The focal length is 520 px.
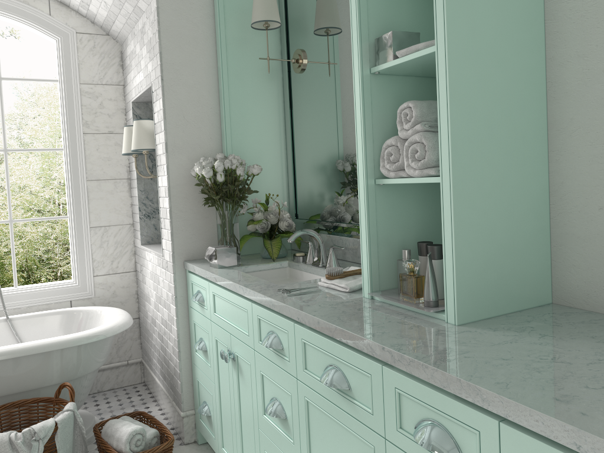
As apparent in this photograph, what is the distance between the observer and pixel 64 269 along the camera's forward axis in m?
8.66

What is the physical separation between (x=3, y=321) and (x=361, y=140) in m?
2.97

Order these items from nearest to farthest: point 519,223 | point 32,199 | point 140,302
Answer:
point 519,223, point 140,302, point 32,199

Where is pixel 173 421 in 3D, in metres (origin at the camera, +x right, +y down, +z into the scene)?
(-0.85, 1.44, 3.46)

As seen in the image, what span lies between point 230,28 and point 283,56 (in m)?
0.38

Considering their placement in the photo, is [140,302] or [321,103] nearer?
[321,103]

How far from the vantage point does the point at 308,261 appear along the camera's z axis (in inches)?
113

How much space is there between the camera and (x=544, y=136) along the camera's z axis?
1.76m

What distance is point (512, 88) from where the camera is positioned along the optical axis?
1.68m

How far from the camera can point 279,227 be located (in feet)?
10.2

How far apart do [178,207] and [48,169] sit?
20.8 feet

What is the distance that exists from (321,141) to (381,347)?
5.92 ft

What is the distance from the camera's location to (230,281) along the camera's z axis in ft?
8.17

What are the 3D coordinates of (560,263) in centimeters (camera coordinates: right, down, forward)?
(87, 20, 175)

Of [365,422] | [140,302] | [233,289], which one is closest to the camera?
[365,422]

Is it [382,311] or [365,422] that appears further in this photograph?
[382,311]

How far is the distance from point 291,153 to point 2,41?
7010 mm

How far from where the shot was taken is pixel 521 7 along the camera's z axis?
169cm

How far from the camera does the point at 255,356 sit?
229 centimetres

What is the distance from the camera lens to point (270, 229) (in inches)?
123

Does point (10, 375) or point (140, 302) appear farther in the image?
point (140, 302)

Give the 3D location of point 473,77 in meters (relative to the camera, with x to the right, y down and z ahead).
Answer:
(0.52, -0.39, 1.60)

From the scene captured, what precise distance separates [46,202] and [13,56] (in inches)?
92.1
